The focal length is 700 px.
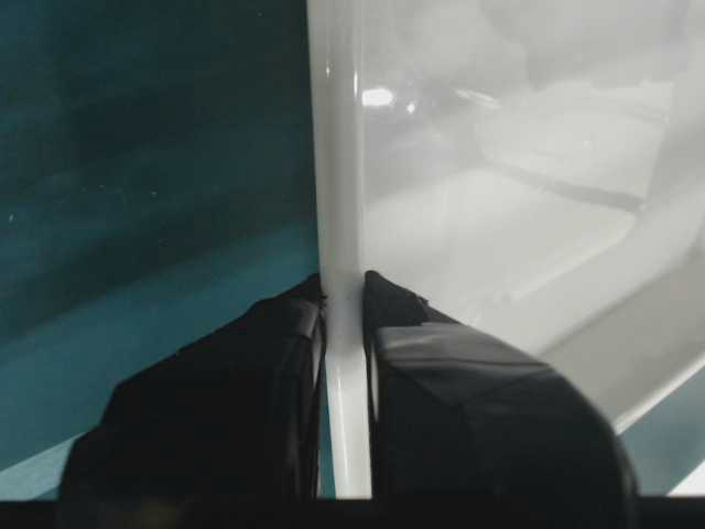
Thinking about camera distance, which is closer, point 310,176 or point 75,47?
point 75,47

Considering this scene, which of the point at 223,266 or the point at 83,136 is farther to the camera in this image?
the point at 223,266

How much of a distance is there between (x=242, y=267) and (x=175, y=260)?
1.8 cm

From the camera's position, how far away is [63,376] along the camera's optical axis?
15.8 cm

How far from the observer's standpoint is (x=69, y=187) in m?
0.141

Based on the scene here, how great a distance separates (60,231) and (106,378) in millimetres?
40

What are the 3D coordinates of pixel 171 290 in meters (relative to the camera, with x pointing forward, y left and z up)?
(0.164, 0.039, -0.007)

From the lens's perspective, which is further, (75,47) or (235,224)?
(235,224)

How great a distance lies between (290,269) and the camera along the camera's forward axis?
18.0 centimetres

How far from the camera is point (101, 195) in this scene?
145mm

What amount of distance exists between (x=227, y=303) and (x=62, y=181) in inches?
2.03

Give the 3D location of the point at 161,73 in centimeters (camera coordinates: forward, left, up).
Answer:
(14.1, 3.6, 3.8)

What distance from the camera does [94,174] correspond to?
0.142 metres

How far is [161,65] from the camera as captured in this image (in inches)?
5.54

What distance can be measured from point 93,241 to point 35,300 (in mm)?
17

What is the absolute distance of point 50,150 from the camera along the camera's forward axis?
5.33 inches

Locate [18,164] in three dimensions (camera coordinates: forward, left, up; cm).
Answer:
(13.3, 6.1, 1.8)

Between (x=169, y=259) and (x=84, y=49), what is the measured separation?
5.0 cm

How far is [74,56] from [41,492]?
0.104 m

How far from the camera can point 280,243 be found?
175 mm

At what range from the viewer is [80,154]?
0.139 meters
